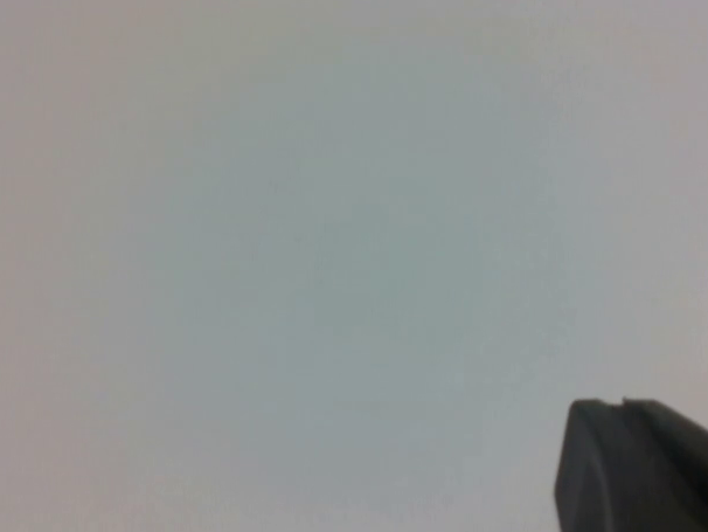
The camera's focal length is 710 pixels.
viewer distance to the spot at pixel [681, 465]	9.4 centimetres
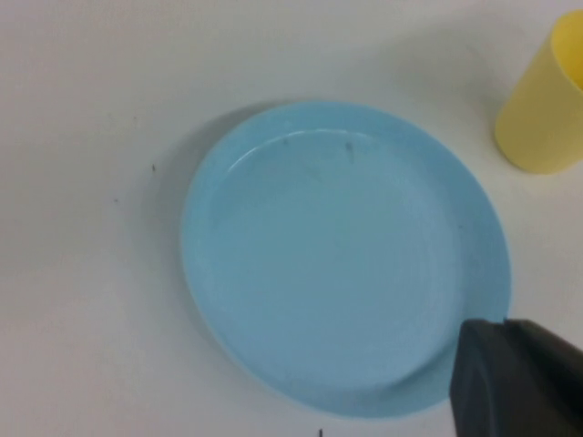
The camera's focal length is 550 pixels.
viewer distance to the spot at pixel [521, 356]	9.6 centimetres
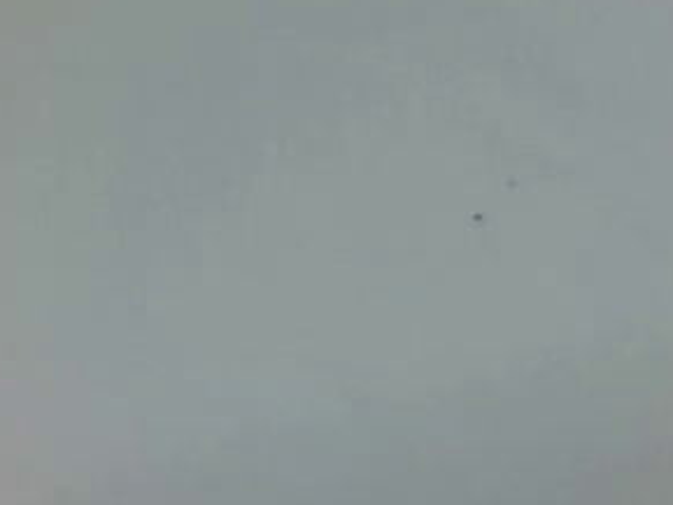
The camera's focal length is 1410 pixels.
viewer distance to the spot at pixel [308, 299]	38.7 centimetres
